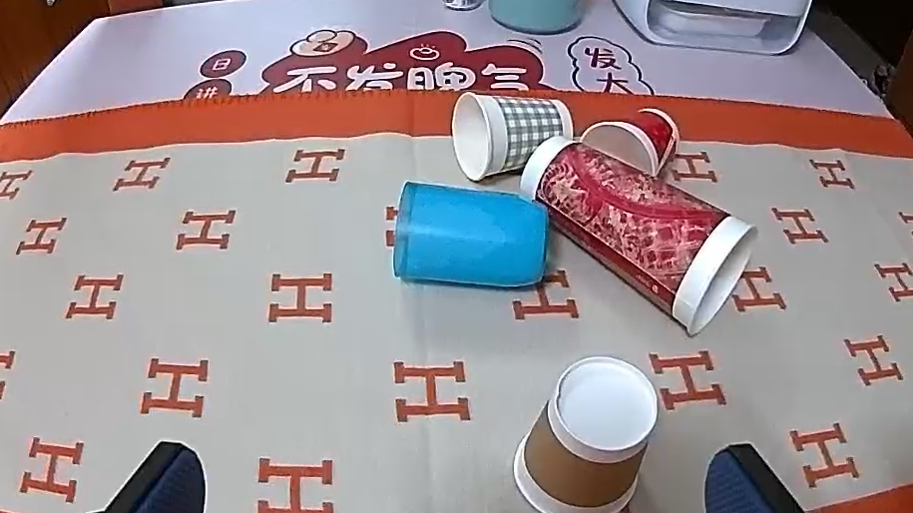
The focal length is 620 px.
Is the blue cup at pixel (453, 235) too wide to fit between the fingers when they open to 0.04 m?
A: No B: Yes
B
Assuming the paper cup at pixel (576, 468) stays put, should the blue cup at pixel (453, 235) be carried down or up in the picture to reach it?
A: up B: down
B
